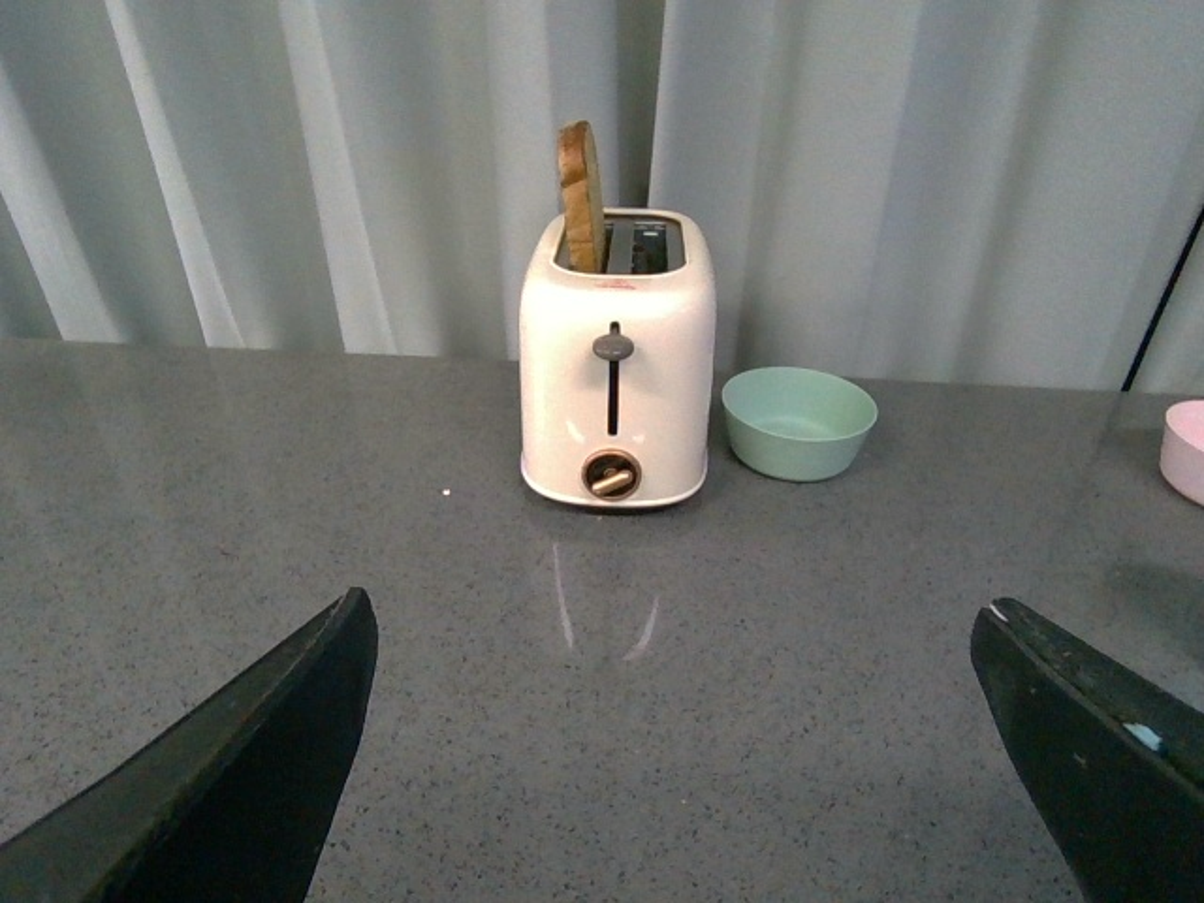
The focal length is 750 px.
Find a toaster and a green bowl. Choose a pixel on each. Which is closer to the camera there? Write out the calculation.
Toaster: pixel (616, 343), depth ≈ 43.5 cm
Green bowl: pixel (800, 422), depth ≈ 64.8 cm
Comparison: 43.5 < 64.8
Closer: toaster
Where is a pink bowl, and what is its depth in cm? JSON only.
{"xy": [1186, 418], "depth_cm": 60.2}
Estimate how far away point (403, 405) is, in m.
0.685
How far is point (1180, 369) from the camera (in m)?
0.713
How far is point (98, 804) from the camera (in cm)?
6.3
